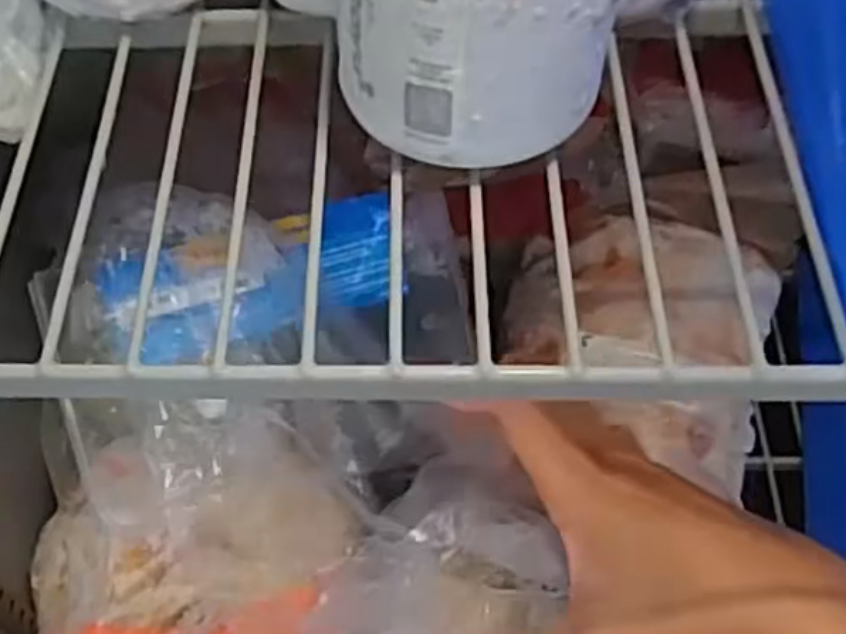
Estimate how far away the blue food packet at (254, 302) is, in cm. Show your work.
Edge pixels: (104, 316), (391, 248)
Actual size ≈ 13.9 cm
Apparent size = √((391 - 104)² + (316 - 248)²) = 295 px
Focal length ≈ 930 px
Distance = focal length · actual size / apparent size = 930 · 13.9 / 295 = 43.8 cm
